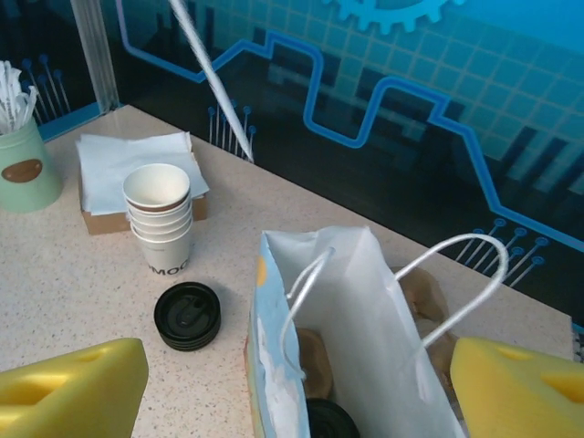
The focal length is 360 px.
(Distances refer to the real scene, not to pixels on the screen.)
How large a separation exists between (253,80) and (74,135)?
17.11 inches

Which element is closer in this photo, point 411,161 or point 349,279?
point 349,279

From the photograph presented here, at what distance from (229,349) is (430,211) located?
445mm

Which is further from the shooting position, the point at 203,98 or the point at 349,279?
the point at 203,98

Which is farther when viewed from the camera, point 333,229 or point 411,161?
point 411,161

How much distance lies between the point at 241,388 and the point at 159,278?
223 mm

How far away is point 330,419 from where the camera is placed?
15.23 inches

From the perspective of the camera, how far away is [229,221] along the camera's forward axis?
2.287 feet

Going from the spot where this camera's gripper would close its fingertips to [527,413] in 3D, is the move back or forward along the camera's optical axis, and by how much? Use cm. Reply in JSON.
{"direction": "back", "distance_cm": 2.8}

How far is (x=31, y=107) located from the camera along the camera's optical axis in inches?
21.84

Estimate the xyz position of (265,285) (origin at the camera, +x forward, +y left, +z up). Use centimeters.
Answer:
(32.7, 2.6, -5.7)

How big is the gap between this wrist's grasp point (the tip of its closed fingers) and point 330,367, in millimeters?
440

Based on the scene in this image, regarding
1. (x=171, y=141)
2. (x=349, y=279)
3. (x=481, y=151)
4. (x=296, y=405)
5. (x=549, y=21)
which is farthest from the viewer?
(x=171, y=141)

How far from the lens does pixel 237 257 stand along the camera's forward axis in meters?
0.64

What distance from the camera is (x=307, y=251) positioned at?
1.200 ft

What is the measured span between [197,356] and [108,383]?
471mm

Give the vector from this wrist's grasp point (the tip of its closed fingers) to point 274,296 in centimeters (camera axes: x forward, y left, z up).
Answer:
(21.9, 1.8, -2.9)

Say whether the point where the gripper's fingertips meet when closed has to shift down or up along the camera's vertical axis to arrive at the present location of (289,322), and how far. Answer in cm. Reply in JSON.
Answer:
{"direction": "down", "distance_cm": 4.4}

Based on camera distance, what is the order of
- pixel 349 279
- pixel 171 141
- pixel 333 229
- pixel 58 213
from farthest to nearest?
pixel 171 141
pixel 58 213
pixel 349 279
pixel 333 229

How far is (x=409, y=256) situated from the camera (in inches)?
27.93

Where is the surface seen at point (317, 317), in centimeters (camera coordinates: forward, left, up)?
(50.6, -3.4, -13.4)

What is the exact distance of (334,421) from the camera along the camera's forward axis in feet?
1.27

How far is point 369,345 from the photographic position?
373 millimetres

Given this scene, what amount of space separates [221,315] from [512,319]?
52.1 centimetres

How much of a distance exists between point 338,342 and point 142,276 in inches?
13.25

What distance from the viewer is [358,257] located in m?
0.38

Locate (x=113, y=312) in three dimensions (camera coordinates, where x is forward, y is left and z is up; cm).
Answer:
(53.3, 27.0, -13.5)
